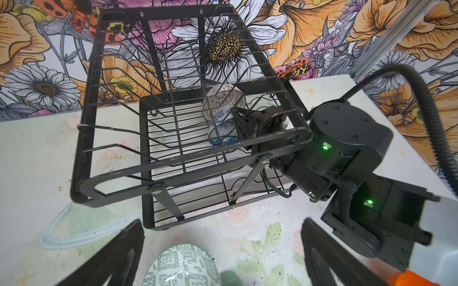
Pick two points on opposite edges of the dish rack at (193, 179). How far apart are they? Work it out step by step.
Actual span ≈ 21.8 cm
Edge pixels: (83, 104), (310, 130)
Apparent span = √((310 - 83)² + (130 - 104)²) = 228 px
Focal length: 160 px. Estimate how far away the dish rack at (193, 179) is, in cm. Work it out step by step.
Distance from the camera = focal length × actual span / apparent span = 160 × 21.8 / 228 = 15.3 cm
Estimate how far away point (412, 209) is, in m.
0.157
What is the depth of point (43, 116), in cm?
41.6
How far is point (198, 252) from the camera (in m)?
0.270
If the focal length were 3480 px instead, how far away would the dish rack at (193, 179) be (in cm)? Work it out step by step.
Distance from the camera = focal length × actual span / apparent span = 3480 × 21.8 / 228 = 332.7 cm
